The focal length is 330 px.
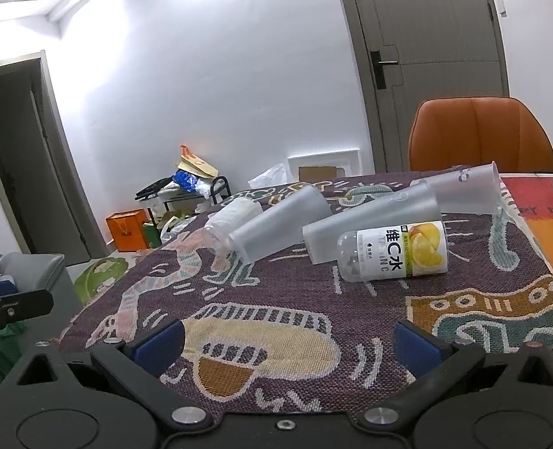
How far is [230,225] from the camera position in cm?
51.4

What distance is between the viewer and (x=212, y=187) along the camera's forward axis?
6.845ft

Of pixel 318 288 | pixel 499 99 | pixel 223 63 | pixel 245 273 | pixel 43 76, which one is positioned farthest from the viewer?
pixel 43 76

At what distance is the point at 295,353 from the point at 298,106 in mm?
1796

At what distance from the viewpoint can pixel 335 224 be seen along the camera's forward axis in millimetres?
433

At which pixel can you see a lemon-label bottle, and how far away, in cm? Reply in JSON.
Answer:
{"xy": [395, 254], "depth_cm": 34.1}

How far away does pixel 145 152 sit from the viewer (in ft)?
7.836

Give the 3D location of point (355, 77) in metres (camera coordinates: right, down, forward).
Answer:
(0.444, -0.841, 1.705)

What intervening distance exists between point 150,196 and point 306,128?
1.159 meters

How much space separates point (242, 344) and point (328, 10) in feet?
6.115

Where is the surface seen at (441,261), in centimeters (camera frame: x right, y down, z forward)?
(18.0, 3.8, 32.5)

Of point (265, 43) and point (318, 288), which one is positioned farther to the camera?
point (265, 43)

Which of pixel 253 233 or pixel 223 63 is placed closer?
pixel 253 233

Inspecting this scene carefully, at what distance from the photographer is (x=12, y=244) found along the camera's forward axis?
194.2 centimetres

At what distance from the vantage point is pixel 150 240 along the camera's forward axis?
246.7cm

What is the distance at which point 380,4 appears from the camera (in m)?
1.459

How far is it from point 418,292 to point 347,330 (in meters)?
0.095

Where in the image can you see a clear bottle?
(228,219)

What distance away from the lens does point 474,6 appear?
1.264m
